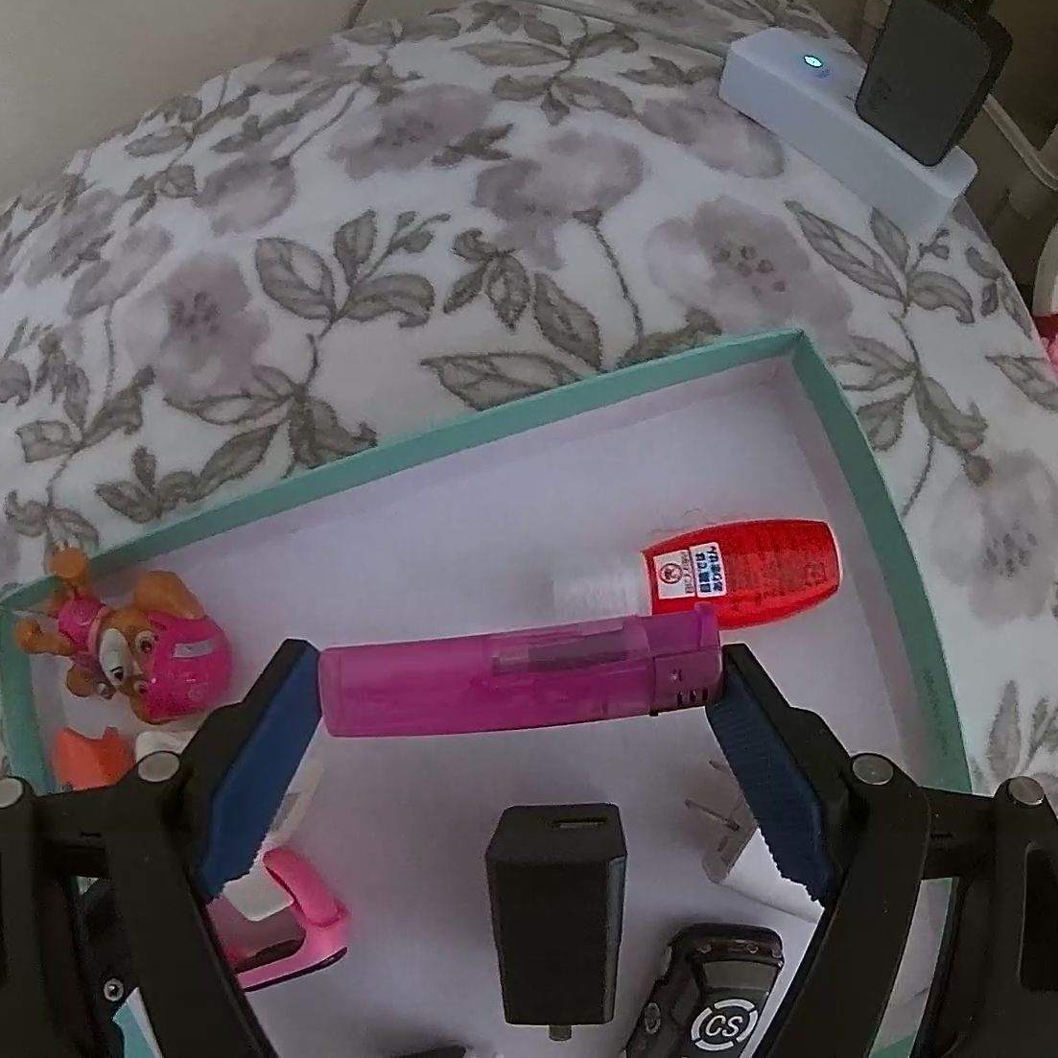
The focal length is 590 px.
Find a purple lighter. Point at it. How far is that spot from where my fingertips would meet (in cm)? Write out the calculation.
Where the fingertips would meet: at (513, 649), depth ≈ 12.9 cm
Purple lighter: at (519, 675), depth ≈ 10.7 cm
Ahead = object depth − fingertip depth = 10.7 − 12.9 = -2.2 cm
Right of the fingertips ≈ 0.1 cm
Down from the fingertips ≈ -0.1 cm
Straight-line distance = √(ahead² + right² + down²) = √((-2.2)² + 0.1² + (-0.1)²) = 2.2 cm
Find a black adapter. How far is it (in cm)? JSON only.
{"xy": [931, 81], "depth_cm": 12.9}
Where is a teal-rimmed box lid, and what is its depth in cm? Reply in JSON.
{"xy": [874, 483], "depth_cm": 13.6}
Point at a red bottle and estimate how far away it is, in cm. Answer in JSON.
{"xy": [749, 575], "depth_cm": 13.9}
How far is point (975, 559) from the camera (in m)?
0.15
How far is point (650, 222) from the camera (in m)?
0.20
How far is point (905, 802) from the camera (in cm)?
6.0
